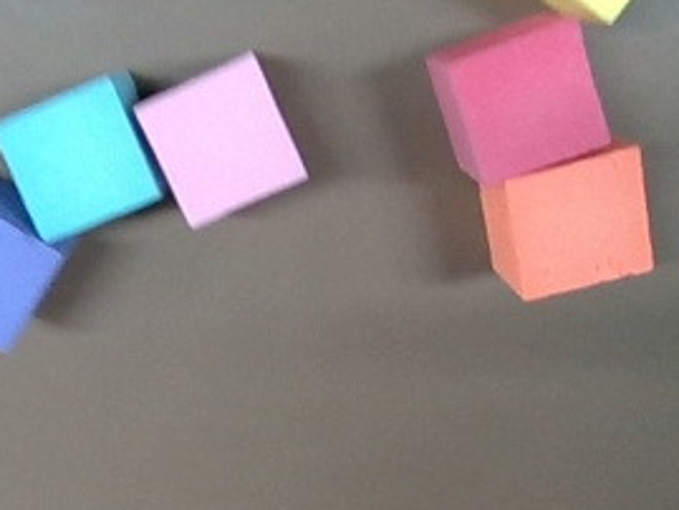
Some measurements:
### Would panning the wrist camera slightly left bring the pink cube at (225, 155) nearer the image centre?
yes

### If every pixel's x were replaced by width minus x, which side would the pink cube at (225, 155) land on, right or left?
right

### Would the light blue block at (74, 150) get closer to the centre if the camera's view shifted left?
yes

